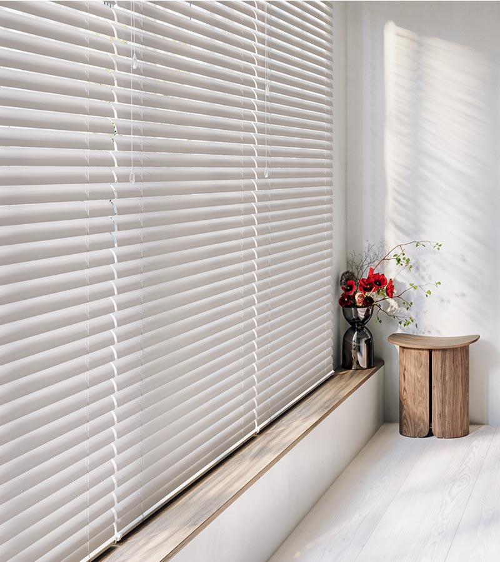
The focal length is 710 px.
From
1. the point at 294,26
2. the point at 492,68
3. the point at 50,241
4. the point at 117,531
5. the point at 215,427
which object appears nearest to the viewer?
the point at 50,241

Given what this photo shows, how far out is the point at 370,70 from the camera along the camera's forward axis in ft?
12.3

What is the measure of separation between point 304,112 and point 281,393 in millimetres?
1171

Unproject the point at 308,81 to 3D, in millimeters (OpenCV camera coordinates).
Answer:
(251, -858, 3049)

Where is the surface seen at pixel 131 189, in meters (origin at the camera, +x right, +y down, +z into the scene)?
(-0.29, -0.22, 1.72)

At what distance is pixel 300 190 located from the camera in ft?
9.69

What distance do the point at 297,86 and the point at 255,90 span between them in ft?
1.67

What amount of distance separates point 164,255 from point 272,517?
3.37 feet

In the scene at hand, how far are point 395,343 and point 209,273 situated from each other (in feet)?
5.58

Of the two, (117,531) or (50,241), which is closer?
(50,241)

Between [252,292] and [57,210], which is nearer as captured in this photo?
[57,210]

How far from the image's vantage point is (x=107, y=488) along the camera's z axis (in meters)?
1.67

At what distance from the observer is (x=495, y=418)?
3.74 m

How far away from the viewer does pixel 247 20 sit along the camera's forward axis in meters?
2.38

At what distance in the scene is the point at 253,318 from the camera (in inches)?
97.3

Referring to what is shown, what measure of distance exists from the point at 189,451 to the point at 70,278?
2.56 ft

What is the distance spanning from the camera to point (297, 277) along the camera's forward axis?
293 centimetres

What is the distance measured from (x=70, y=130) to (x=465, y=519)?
1997 mm

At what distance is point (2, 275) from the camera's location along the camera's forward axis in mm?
1319

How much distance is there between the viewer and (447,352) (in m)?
3.48

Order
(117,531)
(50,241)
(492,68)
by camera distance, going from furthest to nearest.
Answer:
(492,68) → (117,531) → (50,241)

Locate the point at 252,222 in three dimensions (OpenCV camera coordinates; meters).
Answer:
(0.01, -0.20, 2.45)

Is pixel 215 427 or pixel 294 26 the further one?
pixel 294 26
